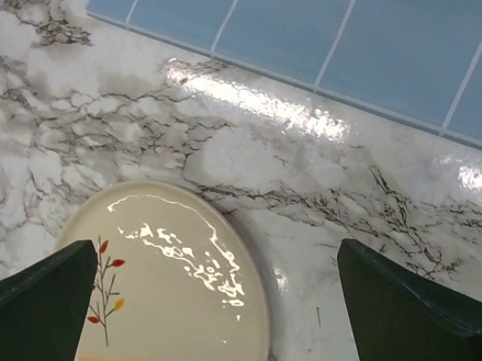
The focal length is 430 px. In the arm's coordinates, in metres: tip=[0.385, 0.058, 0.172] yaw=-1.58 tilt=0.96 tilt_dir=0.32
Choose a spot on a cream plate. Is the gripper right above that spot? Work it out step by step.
Cream plate: at (171, 358)
Where the gripper would land: (319, 225)
Error right in the picture: about -0.116 m
Error up in the picture: about -0.105 m
Picture right, in the arm's axes = (cos(yaw), sin(yaw)) = (cos(-1.58), sin(-1.58)) = (-0.009, -1.000)
Picture up, in the arm's axes = (-sin(yaw), cos(yaw)) = (1.000, -0.009)
Move = error right * picture right + error up * picture up = -0.116 * (-0.009, -1.000) + (-0.105) * (1.000, -0.009) = (-0.104, 0.117) m
New position = tip + move = (0.385, 0.058) + (-0.104, 0.117) = (0.281, 0.175) m
Distance to move = sqrt((-0.104)^2 + 0.117^2) = 0.157 m
Lined up (within 0.02 m)? 0.157 >= 0.02, so no
